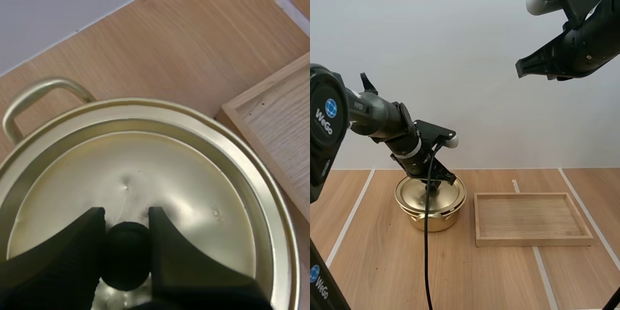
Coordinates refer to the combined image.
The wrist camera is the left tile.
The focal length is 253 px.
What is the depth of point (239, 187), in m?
0.138
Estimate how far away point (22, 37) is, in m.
0.220
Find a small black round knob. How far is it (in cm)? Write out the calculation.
Pixel: (127, 255)
Edges: (123, 290), (131, 221)
Apparent span = √((131 − 123)² + (290 − 221)²) = 69 px
Actual span ≈ 2.9 cm
Distance from the camera = focal length × actual span / apparent span = 253 × 2.9 / 69 = 10.6 cm
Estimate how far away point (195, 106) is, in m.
0.227
